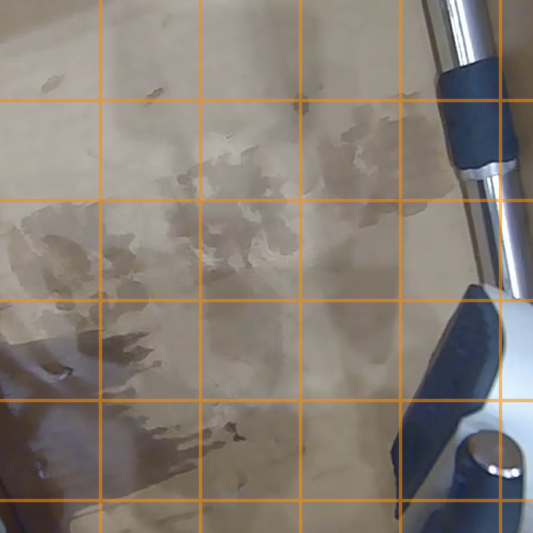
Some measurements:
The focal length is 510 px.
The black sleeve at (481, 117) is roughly 2.1 cm across.
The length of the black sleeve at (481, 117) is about 3.4 cm.
